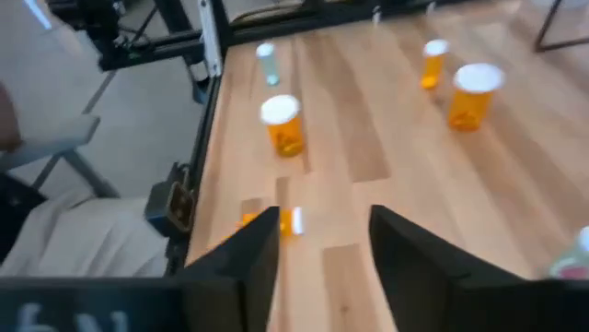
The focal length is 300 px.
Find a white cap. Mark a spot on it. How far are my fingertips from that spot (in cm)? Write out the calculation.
Where the fingertips would meet: at (326, 217), depth ~ 10.9 cm
White cap: at (281, 107), depth ~ 35.2 cm
Ahead = object depth - fingertip depth = 35.2 - 10.9 = 24.3 cm
Right of the fingertips ~ -3.0 cm
Down from the fingertips ~ -8.8 cm
Straight-line distance = sqrt(ahead**2 + right**2 + down**2) = sqrt(24.3**2 + (-3.0)**2 + (-8.8)**2) = 26.0 cm
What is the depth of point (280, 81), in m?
0.513
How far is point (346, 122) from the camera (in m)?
0.415
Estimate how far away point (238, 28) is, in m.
0.647
